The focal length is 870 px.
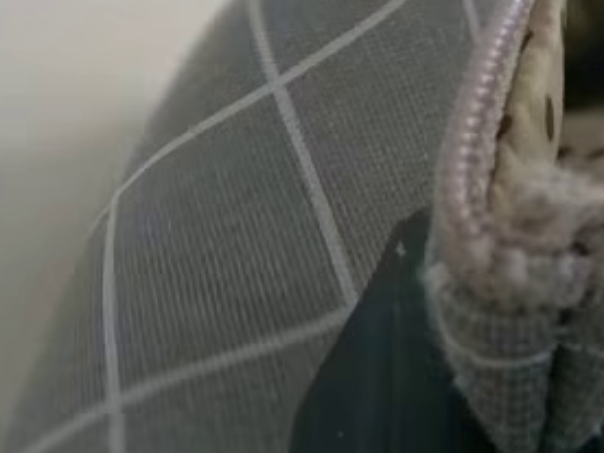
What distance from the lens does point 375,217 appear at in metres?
0.108

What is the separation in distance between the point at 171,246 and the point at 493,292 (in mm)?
77

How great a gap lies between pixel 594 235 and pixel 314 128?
7.0cm

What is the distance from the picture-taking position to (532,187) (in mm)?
62

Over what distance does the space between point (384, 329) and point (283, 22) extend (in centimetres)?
8.8

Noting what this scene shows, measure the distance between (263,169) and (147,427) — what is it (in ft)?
0.126

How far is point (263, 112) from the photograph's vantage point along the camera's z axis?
0.133 meters

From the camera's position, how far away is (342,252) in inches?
4.25

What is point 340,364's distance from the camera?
67 mm

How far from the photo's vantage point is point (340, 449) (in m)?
0.060

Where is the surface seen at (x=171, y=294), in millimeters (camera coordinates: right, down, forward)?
(-17, 9, 120)

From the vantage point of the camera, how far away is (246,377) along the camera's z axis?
10.5 centimetres

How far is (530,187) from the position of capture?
6.2cm

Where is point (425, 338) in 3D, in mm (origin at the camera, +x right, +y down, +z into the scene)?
(9, 9, 66)

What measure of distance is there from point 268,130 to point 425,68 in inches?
1.04

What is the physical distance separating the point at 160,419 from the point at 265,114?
0.048 metres

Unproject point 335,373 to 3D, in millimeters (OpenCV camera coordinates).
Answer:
(3, 11, 67)

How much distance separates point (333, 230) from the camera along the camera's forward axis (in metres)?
0.110
